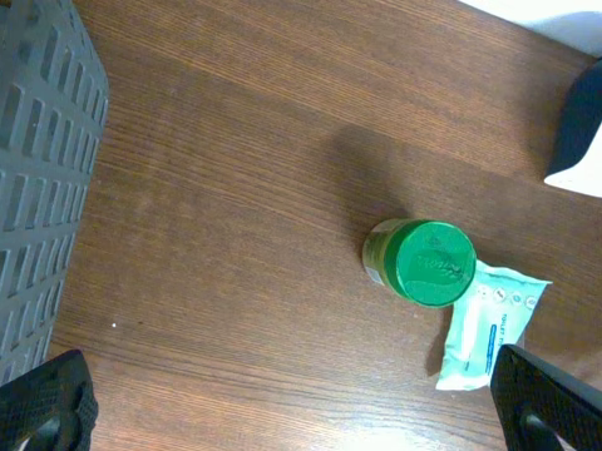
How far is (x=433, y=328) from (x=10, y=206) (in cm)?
36.0

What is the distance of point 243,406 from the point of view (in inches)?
14.70

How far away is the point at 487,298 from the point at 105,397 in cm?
35.9

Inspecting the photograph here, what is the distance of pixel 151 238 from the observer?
0.357m

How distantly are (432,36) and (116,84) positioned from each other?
0.299 metres

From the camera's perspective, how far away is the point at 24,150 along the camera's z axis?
194mm

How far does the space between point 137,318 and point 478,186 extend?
13.69 inches

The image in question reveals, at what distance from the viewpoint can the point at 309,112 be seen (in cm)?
37.9

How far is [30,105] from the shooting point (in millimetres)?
189

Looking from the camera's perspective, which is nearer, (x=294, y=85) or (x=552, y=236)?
(x=294, y=85)

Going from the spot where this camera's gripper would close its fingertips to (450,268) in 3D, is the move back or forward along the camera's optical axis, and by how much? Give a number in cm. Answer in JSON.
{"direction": "forward", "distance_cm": 21.8}

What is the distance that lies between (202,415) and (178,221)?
178mm

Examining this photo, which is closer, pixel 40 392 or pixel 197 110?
pixel 40 392

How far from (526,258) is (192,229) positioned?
1.094 ft

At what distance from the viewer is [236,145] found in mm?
368

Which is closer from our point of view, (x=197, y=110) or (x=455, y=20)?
(x=197, y=110)

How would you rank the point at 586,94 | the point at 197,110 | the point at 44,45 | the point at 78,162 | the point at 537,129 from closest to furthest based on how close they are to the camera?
1. the point at 44,45
2. the point at 78,162
3. the point at 197,110
4. the point at 586,94
5. the point at 537,129

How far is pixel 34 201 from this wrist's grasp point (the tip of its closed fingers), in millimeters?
198

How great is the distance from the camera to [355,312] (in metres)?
0.389

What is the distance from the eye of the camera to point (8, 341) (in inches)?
9.01

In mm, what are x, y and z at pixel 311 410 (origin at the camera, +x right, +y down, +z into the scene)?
(10, 175, 384)

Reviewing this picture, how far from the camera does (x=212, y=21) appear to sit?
363 mm

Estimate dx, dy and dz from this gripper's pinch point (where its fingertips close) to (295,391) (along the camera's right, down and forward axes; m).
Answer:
(-0.003, 0.122, 0.286)

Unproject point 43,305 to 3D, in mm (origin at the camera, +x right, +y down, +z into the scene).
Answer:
(-187, 58, 290)

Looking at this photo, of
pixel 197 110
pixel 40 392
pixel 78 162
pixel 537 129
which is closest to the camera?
pixel 40 392

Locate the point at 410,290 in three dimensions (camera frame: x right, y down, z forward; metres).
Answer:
(0.083, 0.049, 0.309)

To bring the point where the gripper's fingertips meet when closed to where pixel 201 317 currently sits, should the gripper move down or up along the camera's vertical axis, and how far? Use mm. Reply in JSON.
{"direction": "down", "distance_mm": 49}
